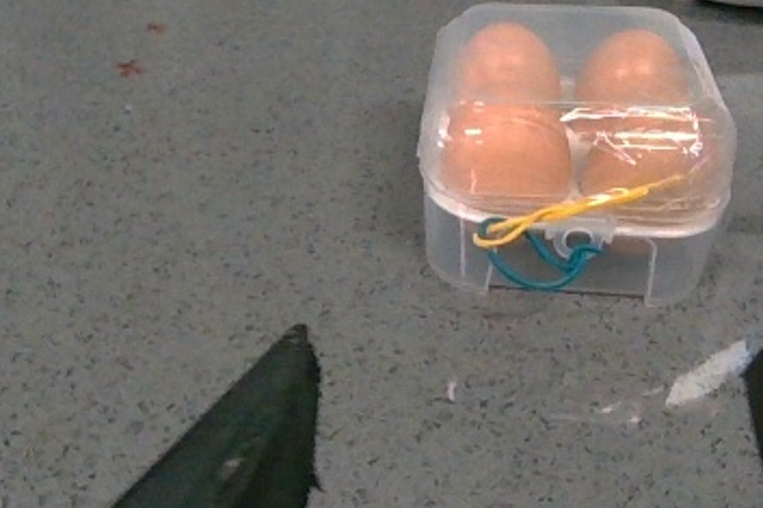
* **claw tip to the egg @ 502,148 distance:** 16.2cm.
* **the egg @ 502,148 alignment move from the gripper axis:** 0.6cm right, 5.4cm down.
